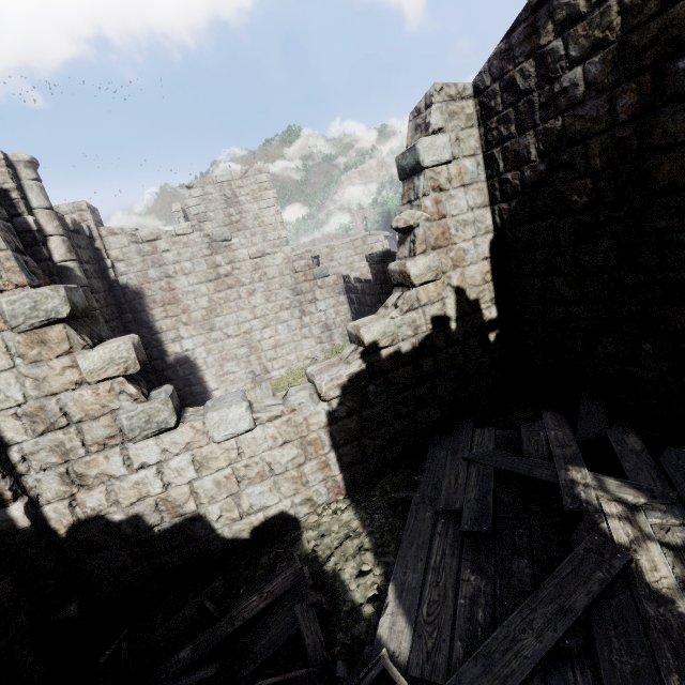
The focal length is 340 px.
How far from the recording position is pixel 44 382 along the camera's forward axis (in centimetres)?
453

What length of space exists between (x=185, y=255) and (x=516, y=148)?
11612mm

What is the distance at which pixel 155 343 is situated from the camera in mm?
13164

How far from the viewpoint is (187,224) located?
13062 mm

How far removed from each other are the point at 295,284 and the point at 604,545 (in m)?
13.0

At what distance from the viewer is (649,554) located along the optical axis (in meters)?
3.51

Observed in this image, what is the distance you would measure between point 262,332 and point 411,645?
483 inches

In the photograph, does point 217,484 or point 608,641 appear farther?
point 217,484

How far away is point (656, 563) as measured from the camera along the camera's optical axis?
11.2 feet

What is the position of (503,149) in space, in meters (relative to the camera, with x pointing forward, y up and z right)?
(6.00, 3.39, 2.82)

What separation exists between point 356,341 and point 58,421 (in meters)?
4.57

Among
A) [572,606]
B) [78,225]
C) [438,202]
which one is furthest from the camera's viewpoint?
[78,225]

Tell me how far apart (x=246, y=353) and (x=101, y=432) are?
9636 millimetres

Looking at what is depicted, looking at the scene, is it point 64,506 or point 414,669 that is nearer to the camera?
point 414,669

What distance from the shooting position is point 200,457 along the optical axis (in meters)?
5.30

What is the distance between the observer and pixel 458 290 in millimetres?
6633

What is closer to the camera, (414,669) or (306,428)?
(414,669)

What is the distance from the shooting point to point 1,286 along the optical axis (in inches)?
168

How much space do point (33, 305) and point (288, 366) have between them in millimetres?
10929

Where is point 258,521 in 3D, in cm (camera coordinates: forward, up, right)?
(575, -301, -141)

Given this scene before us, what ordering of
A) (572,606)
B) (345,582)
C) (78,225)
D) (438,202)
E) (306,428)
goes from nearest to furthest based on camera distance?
(572,606)
(345,582)
(306,428)
(438,202)
(78,225)

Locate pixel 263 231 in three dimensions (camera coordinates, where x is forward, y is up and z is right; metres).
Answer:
(18.48, 5.98, -4.25)

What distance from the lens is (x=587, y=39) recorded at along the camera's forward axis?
14.5 feet
